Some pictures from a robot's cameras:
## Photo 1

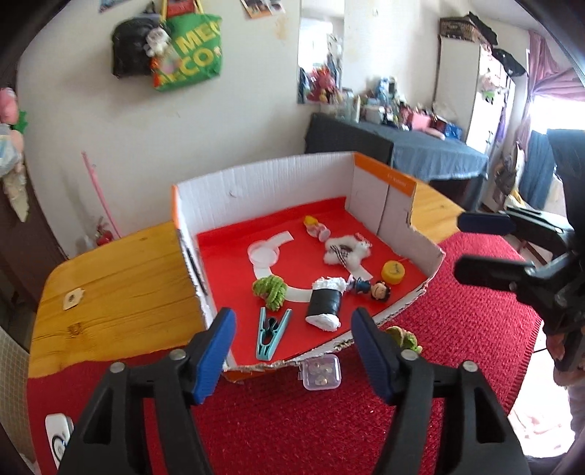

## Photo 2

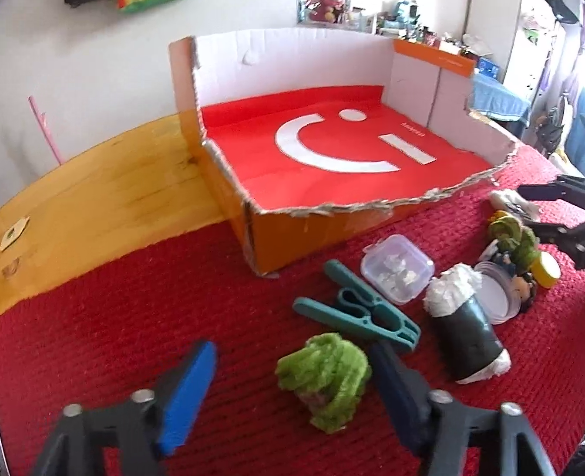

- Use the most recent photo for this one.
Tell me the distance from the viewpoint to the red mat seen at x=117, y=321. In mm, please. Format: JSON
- {"answer_mm": 117}
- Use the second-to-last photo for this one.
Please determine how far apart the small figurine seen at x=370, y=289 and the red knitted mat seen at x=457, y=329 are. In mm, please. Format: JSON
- {"answer_mm": 134}
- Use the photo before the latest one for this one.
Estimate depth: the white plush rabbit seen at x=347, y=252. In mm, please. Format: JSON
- {"answer_mm": 287}
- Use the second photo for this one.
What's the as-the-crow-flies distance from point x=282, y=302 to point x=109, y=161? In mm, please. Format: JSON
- {"answer_mm": 265}
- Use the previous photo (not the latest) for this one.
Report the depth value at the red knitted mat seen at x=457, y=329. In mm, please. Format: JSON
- {"answer_mm": 214}
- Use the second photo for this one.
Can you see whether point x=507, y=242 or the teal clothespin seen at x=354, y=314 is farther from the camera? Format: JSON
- {"answer": "point x=507, y=242"}
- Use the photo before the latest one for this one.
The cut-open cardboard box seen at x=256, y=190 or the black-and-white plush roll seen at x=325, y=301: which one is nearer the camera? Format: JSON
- {"answer": "black-and-white plush roll"}
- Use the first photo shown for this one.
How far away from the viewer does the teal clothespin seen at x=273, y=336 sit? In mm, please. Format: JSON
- {"answer_mm": 201}
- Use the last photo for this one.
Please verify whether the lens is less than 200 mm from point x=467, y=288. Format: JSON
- {"answer": true}
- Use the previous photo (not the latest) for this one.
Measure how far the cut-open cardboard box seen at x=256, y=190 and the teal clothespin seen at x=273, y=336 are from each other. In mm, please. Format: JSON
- {"answer_mm": 197}
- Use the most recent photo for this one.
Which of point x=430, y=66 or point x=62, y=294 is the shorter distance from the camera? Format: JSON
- {"answer": "point x=62, y=294"}
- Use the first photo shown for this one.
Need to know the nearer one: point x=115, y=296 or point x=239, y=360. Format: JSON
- {"answer": "point x=239, y=360"}
